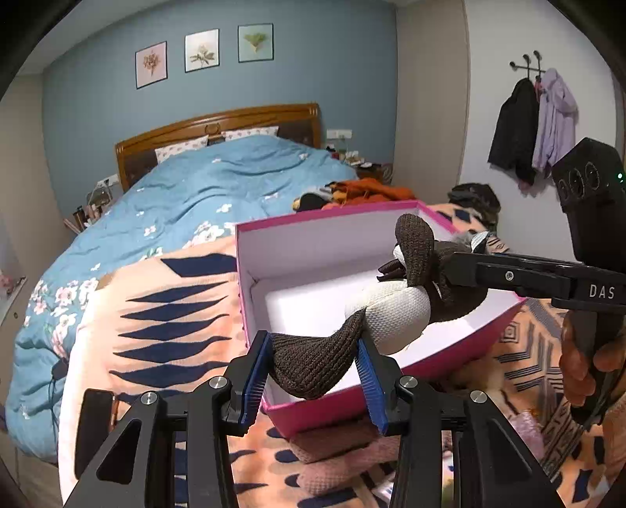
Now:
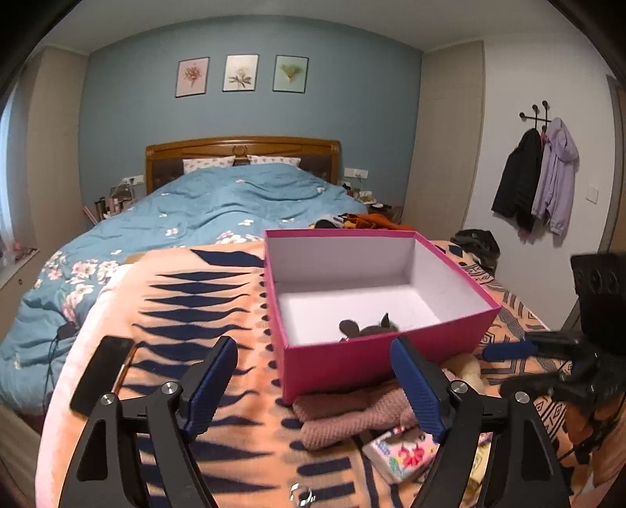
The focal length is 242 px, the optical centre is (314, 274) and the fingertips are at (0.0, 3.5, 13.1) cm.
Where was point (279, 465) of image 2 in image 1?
out of view
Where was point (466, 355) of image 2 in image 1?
[487, 361]
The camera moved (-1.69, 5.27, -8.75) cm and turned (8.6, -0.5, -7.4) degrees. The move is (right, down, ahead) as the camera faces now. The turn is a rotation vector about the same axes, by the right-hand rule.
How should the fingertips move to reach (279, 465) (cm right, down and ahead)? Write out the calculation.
In image 1: out of view, so can't triangulate
Depth ≈ 17.8 cm
Right of the camera ≈ -3.4 cm
Down from the camera ≈ 18.5 cm
From the fingertips = (right, down, depth) - fingertips = (-3.4, 18.5, 17.8) - (0.0, 3.5, 13.1) = (-3.4, 15.0, 4.7) cm
Would the fingertips close on that exact spot? no
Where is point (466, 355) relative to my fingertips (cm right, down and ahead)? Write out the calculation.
In image 1: (487, 361)
Lens distortion: too large to triangulate
Depth ≈ 26.5 cm
Right of the camera ≈ 20.3 cm
Down from the camera ≈ 10.9 cm
From the fingertips = (right, down, depth) - fingertips = (20.3, 10.9, 26.5) - (0.0, 3.5, 13.1) = (20.3, 7.4, 13.4) cm
Would the fingertips close on that exact spot? no
